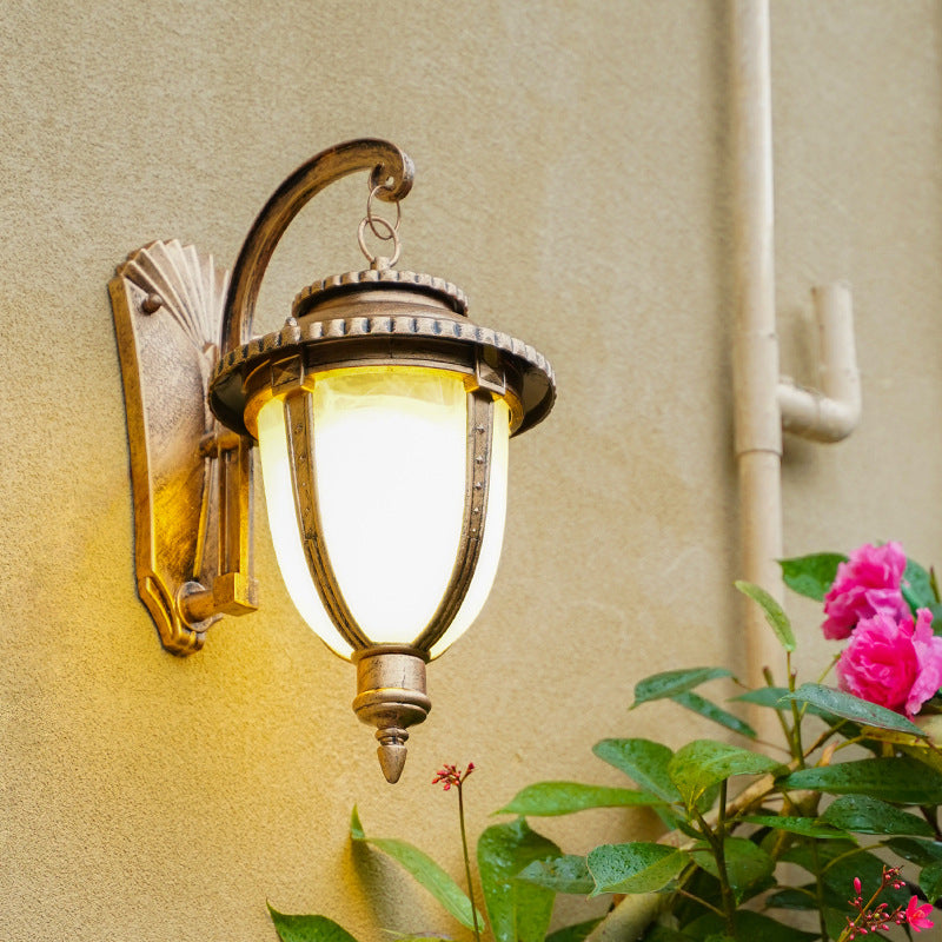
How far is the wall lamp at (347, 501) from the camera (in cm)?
156.3
